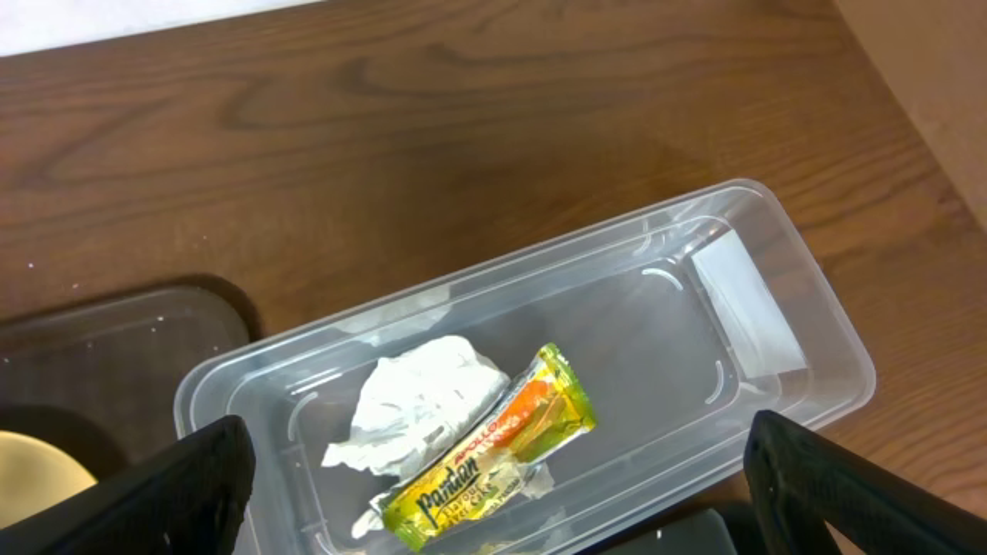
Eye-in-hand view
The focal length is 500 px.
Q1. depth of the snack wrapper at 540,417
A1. About 281 mm

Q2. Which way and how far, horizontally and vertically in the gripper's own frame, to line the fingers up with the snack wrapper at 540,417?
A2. 28 mm right, 118 mm down

